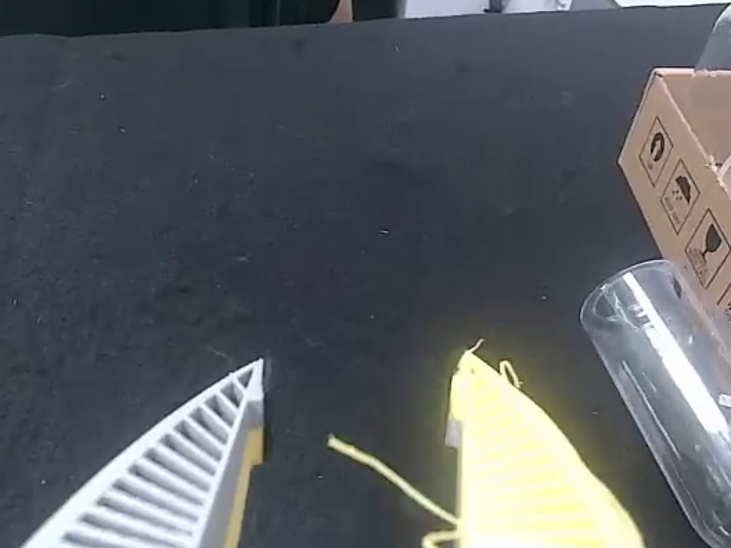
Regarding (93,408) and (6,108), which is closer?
(93,408)

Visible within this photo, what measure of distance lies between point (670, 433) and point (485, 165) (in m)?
0.168

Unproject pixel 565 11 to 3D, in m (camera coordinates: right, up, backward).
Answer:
(0.141, 0.186, -0.458)

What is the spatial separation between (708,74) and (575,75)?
4.60 inches

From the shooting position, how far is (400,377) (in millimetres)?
245

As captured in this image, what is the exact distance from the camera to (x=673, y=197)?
29.1cm

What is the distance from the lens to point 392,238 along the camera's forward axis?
29.7cm

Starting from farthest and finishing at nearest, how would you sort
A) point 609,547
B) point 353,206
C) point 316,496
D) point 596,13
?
point 596,13, point 353,206, point 316,496, point 609,547

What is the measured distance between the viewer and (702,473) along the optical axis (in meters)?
0.206

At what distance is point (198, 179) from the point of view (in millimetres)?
321

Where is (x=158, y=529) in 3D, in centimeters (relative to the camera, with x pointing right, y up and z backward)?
(-2.7, -3.3, -8.1)

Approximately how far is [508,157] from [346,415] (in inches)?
7.09

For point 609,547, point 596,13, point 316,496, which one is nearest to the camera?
point 609,547

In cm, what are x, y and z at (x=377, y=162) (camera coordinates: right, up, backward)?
(0.6, 5.9, -33.6)

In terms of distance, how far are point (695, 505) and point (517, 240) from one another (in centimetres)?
13.4

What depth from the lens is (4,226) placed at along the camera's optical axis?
0.961ft

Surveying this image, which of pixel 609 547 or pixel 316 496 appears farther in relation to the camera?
pixel 316 496

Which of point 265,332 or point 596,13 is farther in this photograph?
point 596,13

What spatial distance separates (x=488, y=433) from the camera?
11.4 centimetres

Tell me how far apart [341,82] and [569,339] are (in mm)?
215

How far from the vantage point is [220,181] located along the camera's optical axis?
12.60 inches

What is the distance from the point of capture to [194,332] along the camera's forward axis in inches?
10.04

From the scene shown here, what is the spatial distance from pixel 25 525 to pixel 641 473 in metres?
0.207
